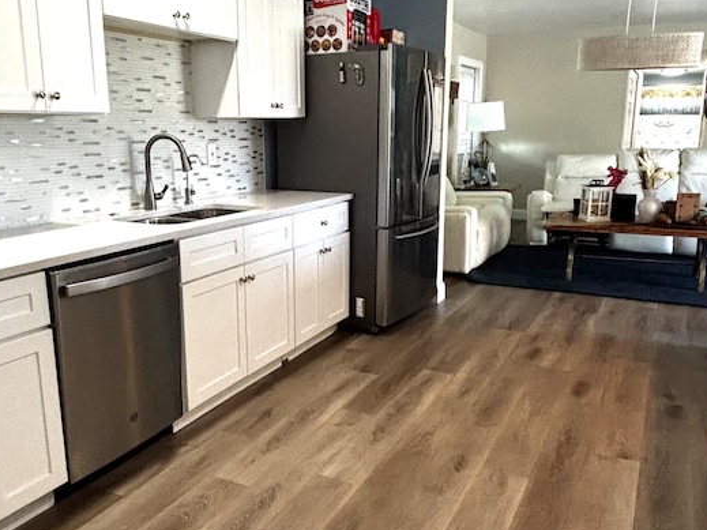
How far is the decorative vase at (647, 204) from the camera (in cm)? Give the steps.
Edge pixels: (649, 189), (649, 223)
Actual size ≈ 26.0 cm
Apparent size = 223 - 189 = 34 px
Focal length ≈ 580 px
Distance from the camera = focal length · actual size / apparent size = 580 · 26.0 / 34 = 443.5 cm
